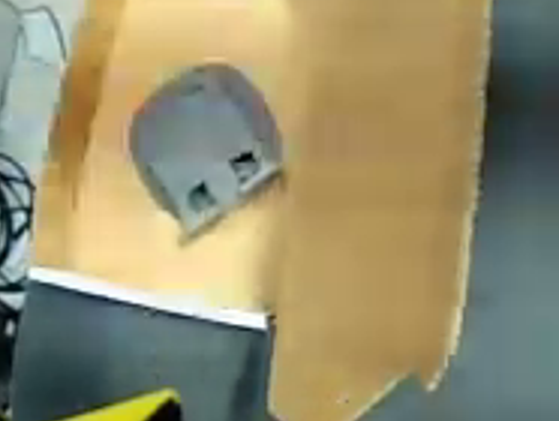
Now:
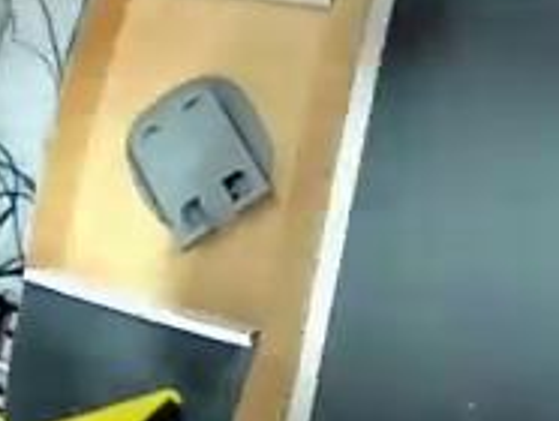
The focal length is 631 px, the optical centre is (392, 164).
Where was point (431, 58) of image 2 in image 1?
hidden
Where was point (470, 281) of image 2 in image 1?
[487, 263]
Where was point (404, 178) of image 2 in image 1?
hidden
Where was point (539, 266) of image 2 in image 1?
out of view
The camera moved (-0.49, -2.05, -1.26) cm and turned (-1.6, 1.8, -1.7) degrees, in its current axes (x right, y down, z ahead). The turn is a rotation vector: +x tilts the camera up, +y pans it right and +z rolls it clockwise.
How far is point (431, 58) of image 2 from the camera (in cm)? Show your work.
Same point in image 1: hidden, so can't triangulate
Depth by eye ≈ 36.9 cm
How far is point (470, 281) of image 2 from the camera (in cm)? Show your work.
Same point in image 1: (487, 263)
Lens distortion: small
Corrected for the turn = (487, 263) rotated by (1.6, -1.8, 1.7) degrees = (464, 247)
Disparity in y = 247 - 281 = -34 px
Pixels from centre = 247 - 164 = 83 px
Depth = (focal length * move down - pixels from centre * move ahead) / disparity = (631 * (-2.05) - 83 * (-1.26)) / (-34) = (-1293.55 - (-104.58)) / (-34) = -1188.97 / (-34) = 35.0 cm
